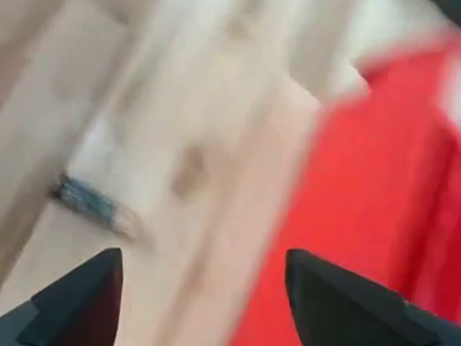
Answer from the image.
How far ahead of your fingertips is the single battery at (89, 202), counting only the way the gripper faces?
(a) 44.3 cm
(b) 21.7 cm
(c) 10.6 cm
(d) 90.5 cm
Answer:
c
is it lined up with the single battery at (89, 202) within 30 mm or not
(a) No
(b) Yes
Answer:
a
